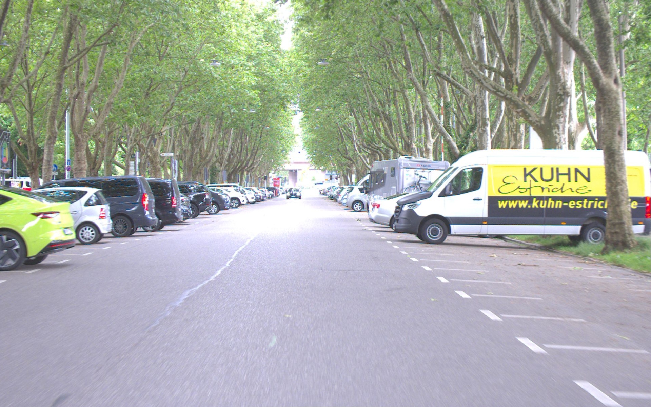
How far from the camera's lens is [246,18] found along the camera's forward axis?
244ft

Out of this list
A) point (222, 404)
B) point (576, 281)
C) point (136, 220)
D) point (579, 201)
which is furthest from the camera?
point (136, 220)

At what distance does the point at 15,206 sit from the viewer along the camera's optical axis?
21309mm

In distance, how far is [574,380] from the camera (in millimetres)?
9221

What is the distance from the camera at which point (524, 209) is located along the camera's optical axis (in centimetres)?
3099

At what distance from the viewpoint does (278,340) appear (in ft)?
36.9

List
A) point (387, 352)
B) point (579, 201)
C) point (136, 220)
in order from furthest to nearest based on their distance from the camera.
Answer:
point (136, 220), point (579, 201), point (387, 352)

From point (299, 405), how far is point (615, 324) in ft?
21.3

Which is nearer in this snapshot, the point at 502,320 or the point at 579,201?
the point at 502,320

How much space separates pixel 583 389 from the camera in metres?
8.78

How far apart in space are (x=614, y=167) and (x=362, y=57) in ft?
164

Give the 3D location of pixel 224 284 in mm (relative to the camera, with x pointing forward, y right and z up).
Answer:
(17157, -1455, -1241)

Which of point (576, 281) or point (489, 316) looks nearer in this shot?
point (489, 316)

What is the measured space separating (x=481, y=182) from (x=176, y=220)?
520 inches

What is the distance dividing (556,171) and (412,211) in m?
3.98

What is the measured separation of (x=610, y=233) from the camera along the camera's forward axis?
102ft

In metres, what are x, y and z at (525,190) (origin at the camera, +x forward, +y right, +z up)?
(31.01, 5.39, 0.24)

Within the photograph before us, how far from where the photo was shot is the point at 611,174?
31080mm

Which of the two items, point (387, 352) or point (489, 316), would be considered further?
point (489, 316)

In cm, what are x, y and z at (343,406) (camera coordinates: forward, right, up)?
(806, 14, -143)

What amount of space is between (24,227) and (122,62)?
140 feet

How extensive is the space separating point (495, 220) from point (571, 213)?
2044 millimetres

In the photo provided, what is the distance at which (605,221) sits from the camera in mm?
31285
